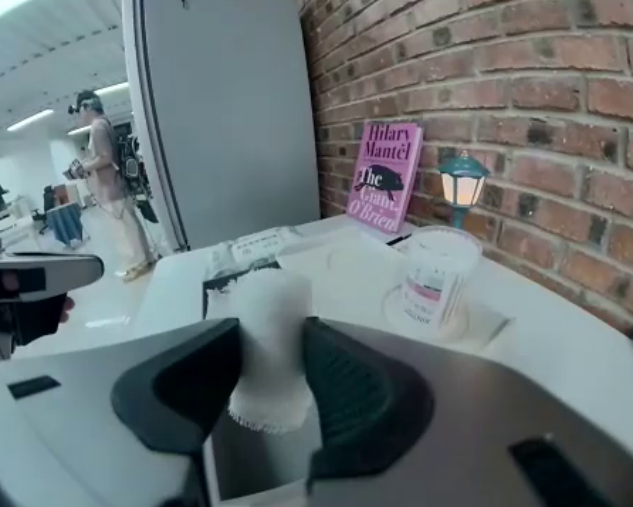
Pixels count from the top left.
the spot at (x=314, y=173) further from lens than the spot at (x=243, y=181)
yes

For this image, is the camera closer to the spot at (x=192, y=102) or not, when compared with the spot at (x=215, y=341)?
no

Which is farther away in this picture, the spot at (x=98, y=47) or the spot at (x=389, y=131)?
Given the spot at (x=98, y=47) and the spot at (x=389, y=131), the farther one from the lens is the spot at (x=98, y=47).

